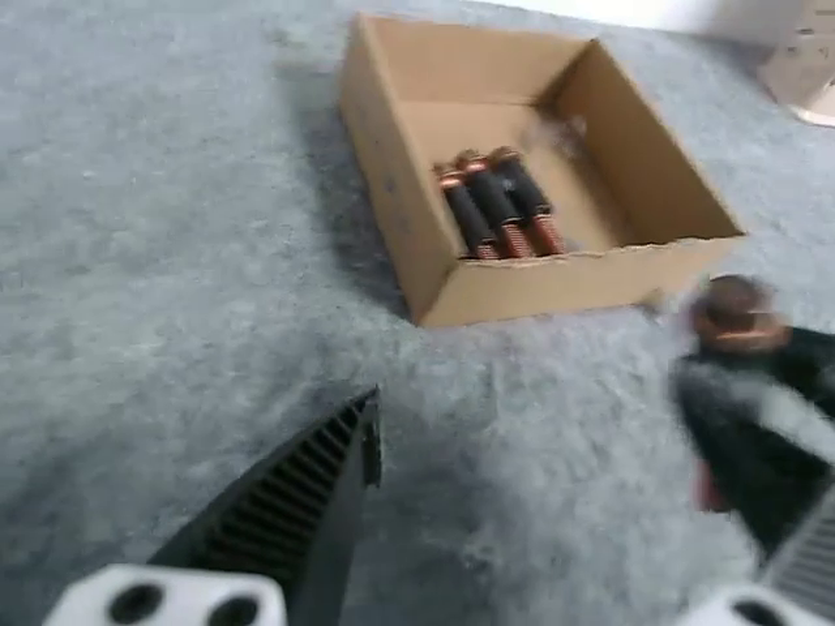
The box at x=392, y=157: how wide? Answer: approximately 15.7 centimeters
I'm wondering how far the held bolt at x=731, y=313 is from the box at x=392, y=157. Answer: approximately 16.8 centimeters
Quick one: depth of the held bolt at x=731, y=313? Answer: approximately 12.5 centimeters
